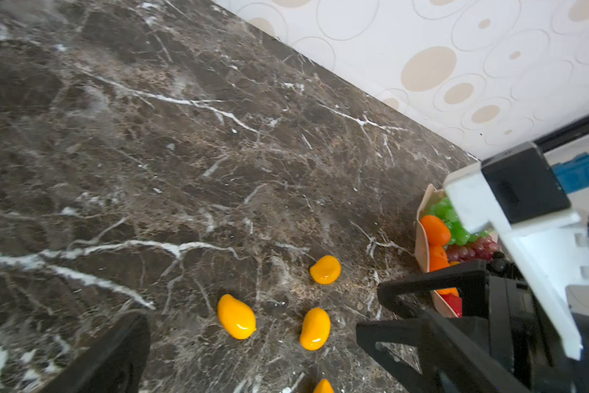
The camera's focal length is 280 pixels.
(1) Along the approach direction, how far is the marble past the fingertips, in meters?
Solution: Moving straight along its axis, the tool tip reaches the level of the marble after 0.185m.
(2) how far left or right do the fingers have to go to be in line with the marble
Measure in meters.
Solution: Measured left/right from the fingertips, the marble sits 0.145m to the left.
